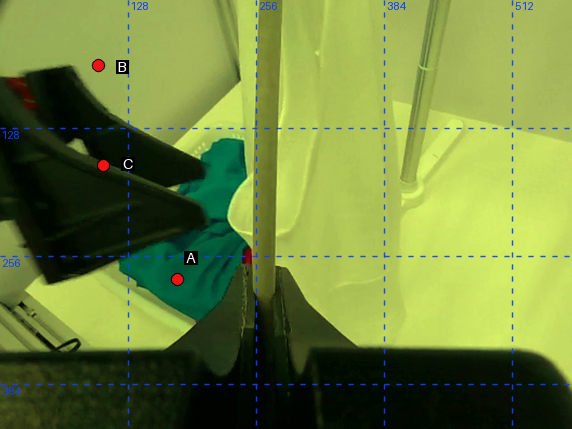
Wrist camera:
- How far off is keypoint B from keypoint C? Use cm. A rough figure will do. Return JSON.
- {"value_cm": 63}
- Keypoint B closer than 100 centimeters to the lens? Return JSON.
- {"value": true}
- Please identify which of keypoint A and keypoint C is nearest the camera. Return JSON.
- {"value": "keypoint C"}
